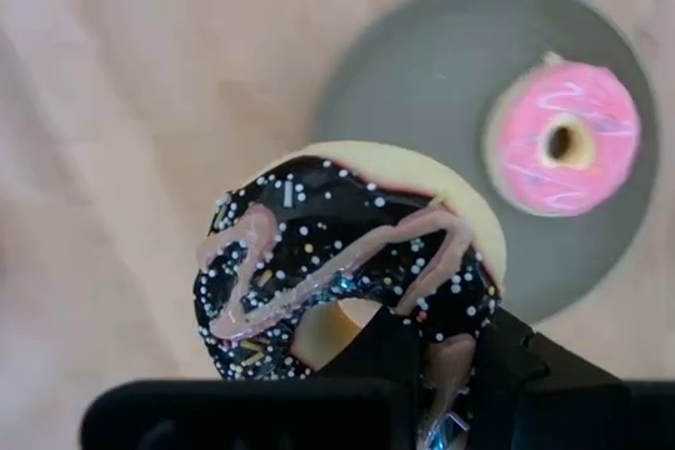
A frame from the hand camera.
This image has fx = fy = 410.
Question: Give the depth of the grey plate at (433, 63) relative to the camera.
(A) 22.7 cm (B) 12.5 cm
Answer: (A)

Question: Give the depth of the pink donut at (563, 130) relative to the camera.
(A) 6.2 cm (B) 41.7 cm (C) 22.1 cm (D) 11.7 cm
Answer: (C)

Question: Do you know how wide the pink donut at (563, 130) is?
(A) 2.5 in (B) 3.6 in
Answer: (B)

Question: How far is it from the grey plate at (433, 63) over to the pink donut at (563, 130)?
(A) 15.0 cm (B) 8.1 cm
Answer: (B)

